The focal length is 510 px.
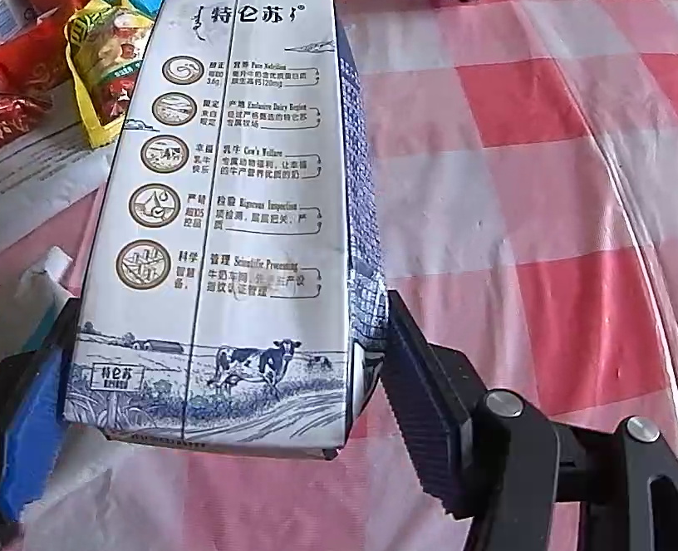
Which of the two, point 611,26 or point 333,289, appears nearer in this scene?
point 333,289

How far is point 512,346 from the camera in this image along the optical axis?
0.535ft

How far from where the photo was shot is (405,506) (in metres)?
0.141

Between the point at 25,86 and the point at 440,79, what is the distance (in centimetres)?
22.3

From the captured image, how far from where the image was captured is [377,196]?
0.650ft

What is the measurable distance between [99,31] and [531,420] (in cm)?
24.0

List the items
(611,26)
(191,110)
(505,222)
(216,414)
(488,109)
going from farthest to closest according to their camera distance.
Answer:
(611,26) → (488,109) → (505,222) → (191,110) → (216,414)

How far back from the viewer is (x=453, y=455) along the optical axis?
7.9cm

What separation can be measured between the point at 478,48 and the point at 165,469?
0.237 meters

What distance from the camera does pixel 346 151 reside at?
112 millimetres

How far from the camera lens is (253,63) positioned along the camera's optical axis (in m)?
0.119

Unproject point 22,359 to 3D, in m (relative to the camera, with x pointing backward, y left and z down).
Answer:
(-0.083, 0.059, 0.019)

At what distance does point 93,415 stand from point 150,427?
0.45 inches

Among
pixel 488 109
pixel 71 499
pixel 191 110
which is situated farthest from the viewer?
pixel 488 109

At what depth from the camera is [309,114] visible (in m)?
0.114

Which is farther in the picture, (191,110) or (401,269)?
(401,269)

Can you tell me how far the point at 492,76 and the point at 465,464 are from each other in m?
0.203

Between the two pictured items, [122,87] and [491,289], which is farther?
[122,87]

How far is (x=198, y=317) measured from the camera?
0.093 meters

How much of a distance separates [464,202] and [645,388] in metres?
0.100

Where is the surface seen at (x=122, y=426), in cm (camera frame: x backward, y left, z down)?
(-8.5, 3.8, 2.9)

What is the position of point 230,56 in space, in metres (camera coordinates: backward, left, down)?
(-0.119, 0.027, -0.055)

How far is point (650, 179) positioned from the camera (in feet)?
0.621
